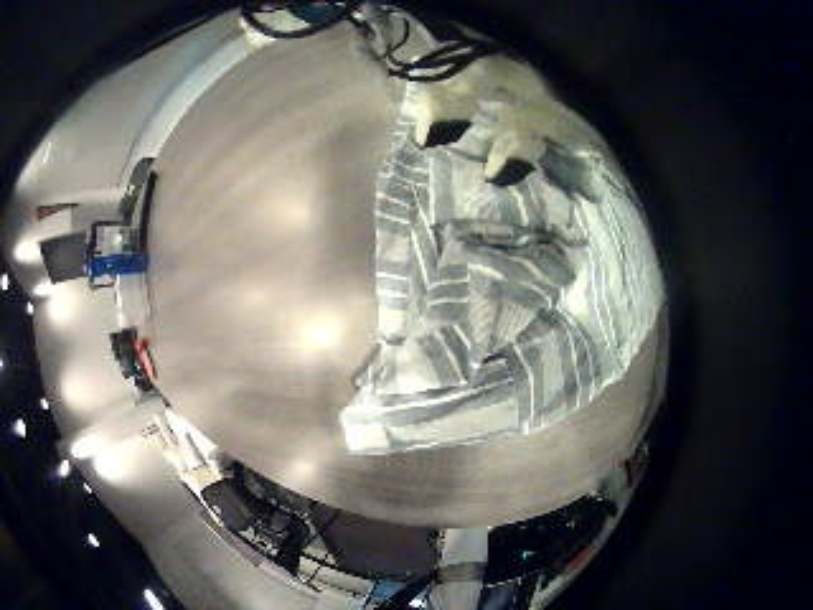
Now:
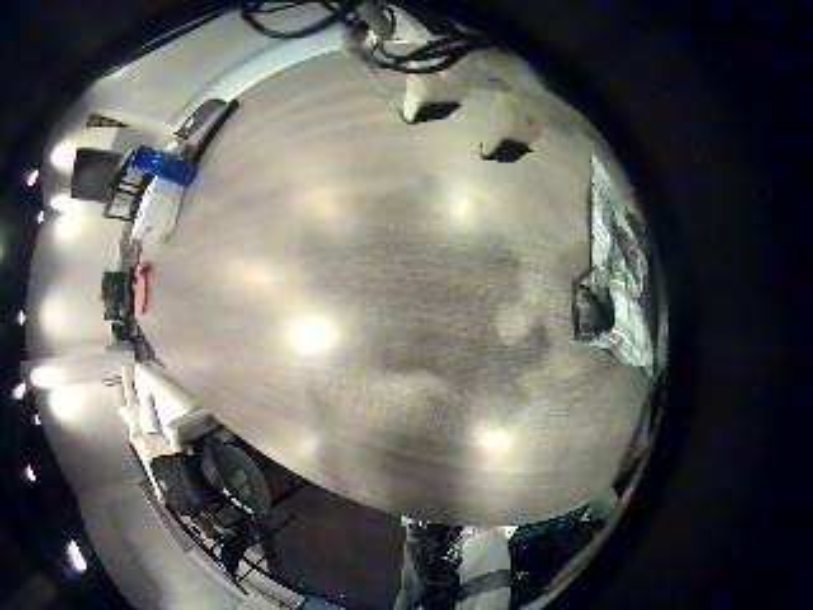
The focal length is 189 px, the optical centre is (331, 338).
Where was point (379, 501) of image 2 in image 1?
[337, 503]
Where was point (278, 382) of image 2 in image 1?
[249, 430]
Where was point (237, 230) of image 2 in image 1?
[190, 322]
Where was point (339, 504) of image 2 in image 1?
hidden
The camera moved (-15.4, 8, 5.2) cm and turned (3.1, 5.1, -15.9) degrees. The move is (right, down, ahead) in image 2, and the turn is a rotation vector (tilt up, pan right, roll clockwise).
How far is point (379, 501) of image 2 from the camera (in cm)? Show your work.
In image 1: (337, 503)
Lens distortion: too large to triangulate
Depth ≈ 18.9 cm
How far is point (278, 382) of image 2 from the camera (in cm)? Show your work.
In image 1: (249, 430)
Lens distortion: too large to triangulate
Depth ≈ 24.2 cm
